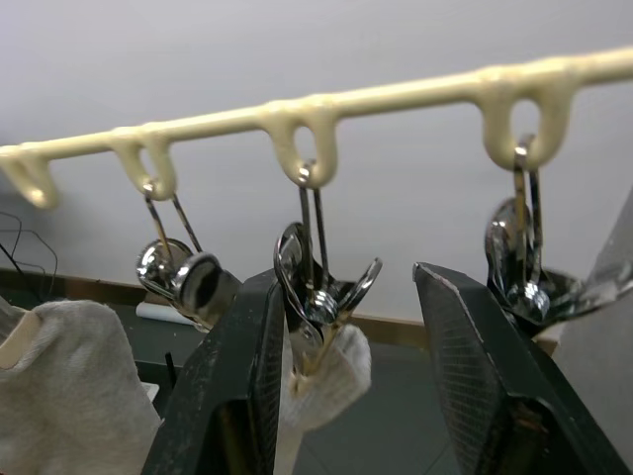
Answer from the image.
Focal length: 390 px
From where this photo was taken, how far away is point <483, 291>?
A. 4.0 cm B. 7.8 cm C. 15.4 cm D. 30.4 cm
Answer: B
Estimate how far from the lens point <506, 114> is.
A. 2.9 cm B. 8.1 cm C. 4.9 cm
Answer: B
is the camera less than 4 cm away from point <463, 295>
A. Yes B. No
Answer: B
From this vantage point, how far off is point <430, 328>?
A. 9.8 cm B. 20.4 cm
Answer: A
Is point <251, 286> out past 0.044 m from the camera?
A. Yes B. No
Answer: A
